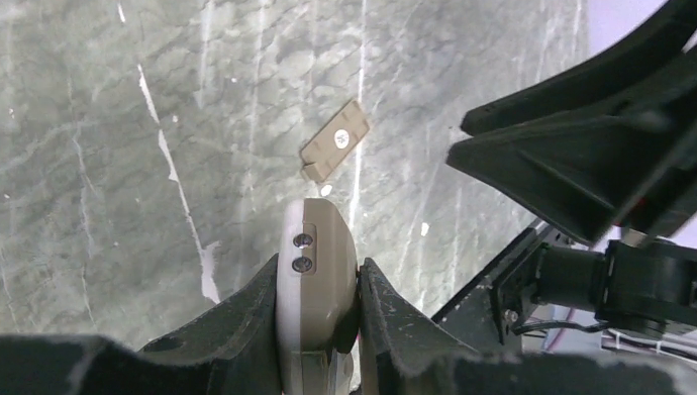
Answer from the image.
the spot at (595,6) depth (millimetres) ... 593
d(the spot at (590,125), the spot at (207,192)) (millimetres) ... 168
distance from camera to the spot at (169,238) (millimetres) ... 193
